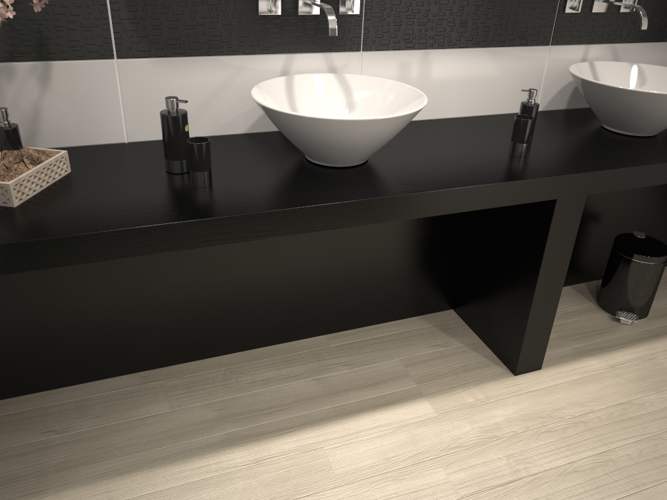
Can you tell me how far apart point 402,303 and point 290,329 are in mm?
507

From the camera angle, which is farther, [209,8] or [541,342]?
[541,342]

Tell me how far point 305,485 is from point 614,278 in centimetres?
167

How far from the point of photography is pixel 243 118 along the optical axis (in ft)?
6.85

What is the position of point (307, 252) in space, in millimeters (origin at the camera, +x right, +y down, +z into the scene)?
(-99, 84, 2225)

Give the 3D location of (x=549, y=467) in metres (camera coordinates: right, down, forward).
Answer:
(0.70, 0.77, 1.88)

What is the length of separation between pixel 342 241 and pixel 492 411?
32.8 inches

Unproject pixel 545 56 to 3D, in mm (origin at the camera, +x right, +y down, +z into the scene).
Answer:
(892, -735, 2428)

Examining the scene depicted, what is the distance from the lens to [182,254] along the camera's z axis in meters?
2.04

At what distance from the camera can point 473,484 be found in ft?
5.92

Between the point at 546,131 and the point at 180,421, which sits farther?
the point at 546,131

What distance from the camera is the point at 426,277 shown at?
2.50m

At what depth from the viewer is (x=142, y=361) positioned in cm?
218

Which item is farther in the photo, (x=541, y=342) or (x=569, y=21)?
(x=569, y=21)

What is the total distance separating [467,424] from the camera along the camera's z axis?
2026 mm

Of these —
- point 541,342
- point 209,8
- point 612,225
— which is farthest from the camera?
point 612,225

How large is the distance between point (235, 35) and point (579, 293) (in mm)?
1999

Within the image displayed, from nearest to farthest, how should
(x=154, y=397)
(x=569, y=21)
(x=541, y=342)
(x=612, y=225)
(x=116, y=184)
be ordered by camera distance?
(x=116, y=184) < (x=154, y=397) < (x=541, y=342) < (x=569, y=21) < (x=612, y=225)

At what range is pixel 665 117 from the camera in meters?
2.13

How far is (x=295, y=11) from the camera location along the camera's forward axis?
6.50 ft

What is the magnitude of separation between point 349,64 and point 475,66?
0.55 metres

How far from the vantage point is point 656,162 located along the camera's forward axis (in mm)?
2008

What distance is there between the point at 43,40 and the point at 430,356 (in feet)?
5.83
